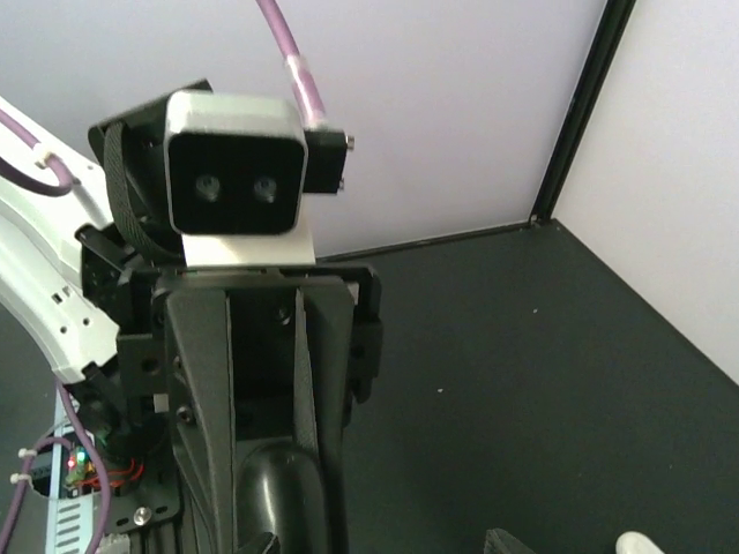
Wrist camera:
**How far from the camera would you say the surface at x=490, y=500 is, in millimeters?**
530 mm

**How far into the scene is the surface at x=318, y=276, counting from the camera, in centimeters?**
20 cm

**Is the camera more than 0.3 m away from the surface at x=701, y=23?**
Yes

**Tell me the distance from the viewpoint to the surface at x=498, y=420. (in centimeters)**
61 cm

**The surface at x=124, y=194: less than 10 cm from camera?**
No

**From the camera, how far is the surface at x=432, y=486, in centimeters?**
54 cm

